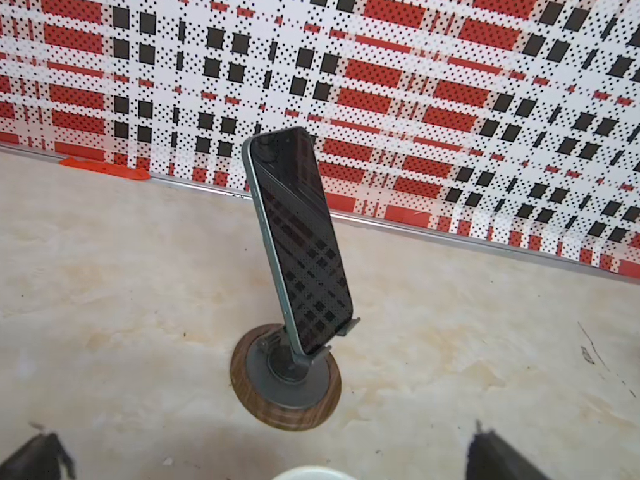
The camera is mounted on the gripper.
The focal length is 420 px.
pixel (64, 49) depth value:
47 centimeters
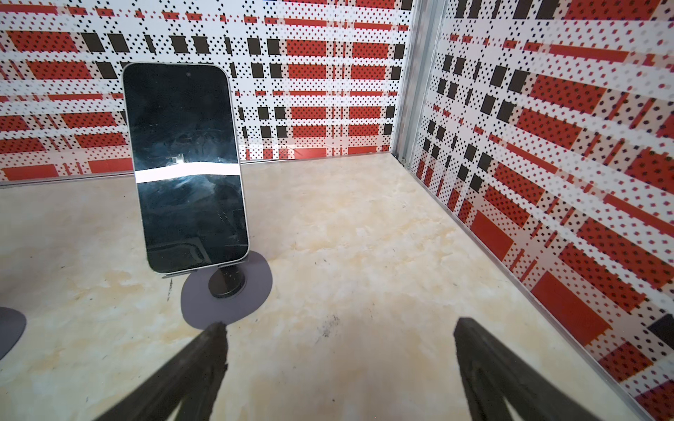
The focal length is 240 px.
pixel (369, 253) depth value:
28 centimeters
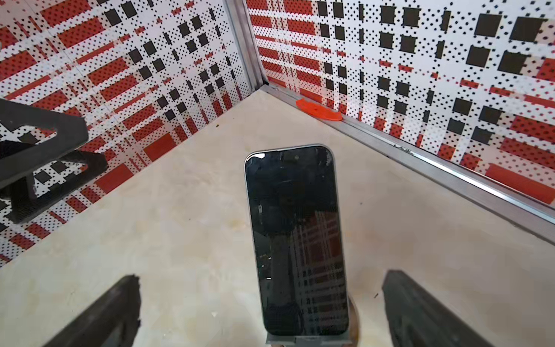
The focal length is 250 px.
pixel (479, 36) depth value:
28 centimeters
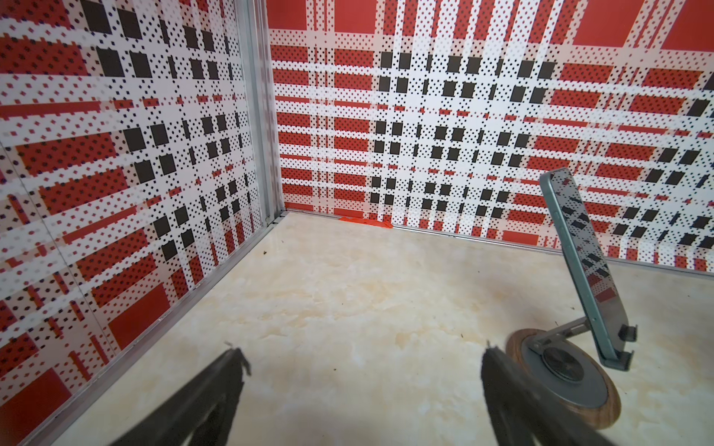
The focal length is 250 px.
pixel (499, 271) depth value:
39 centimeters
